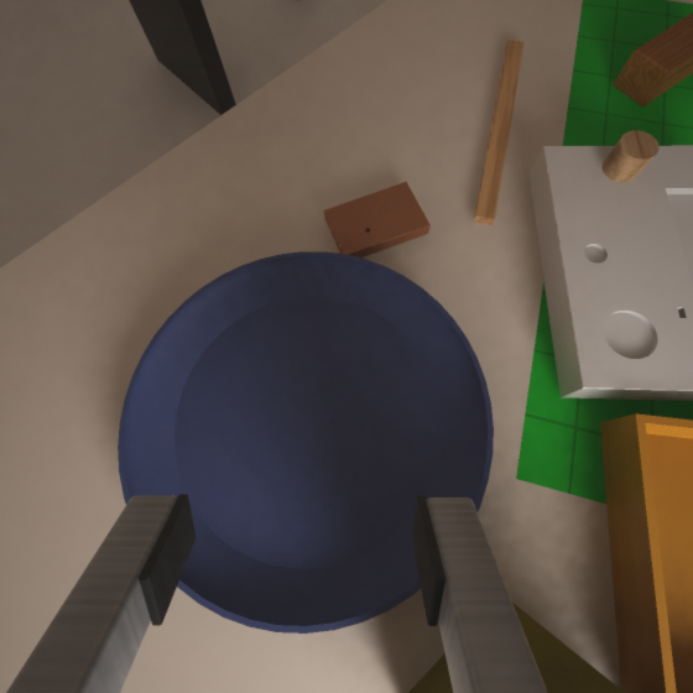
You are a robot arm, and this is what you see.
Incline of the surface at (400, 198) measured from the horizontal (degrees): 0
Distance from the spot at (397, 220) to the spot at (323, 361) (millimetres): 127
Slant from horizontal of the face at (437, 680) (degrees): 90
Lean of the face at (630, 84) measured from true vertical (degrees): 0
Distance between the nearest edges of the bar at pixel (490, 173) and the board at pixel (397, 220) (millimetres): 39
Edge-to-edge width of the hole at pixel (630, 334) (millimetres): 34
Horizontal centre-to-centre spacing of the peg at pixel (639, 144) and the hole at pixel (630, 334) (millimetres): 134
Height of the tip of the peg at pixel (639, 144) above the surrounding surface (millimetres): 22
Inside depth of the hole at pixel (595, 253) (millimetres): 3
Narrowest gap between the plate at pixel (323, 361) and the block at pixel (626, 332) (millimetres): 56
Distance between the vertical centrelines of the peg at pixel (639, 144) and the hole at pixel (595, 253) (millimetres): 79
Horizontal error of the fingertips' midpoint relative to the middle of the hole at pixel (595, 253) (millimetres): 241
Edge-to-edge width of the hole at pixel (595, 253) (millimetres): 16
